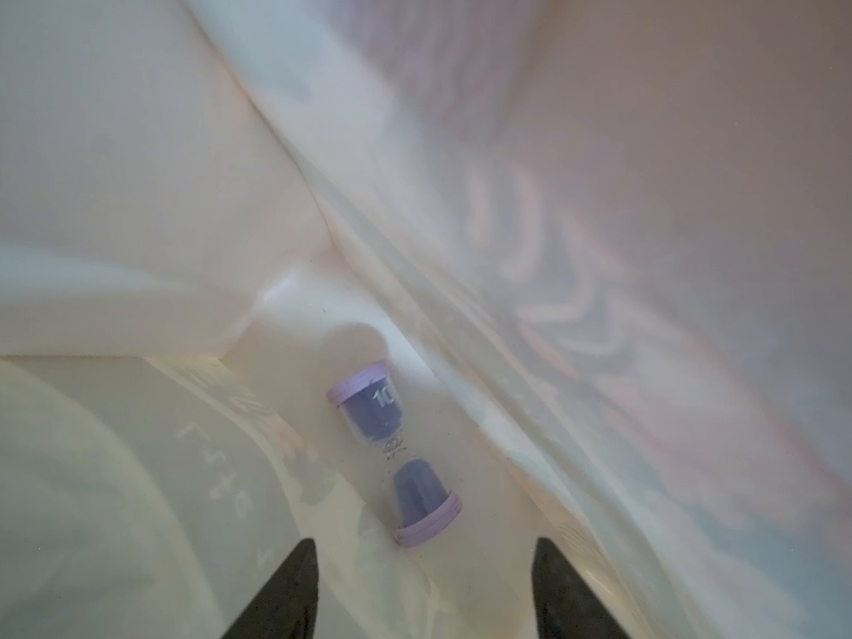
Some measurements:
**Left or right of the claw is the hourglass seen at (394,453)?
A. left B. right**
A

**How much does the wrist need to advance for the fingertips to be even with the hourglass seen at (394,453)?
A. 0.06 metres B. 0.13 metres C. 0.01 metres D. 0.03 metres**
B

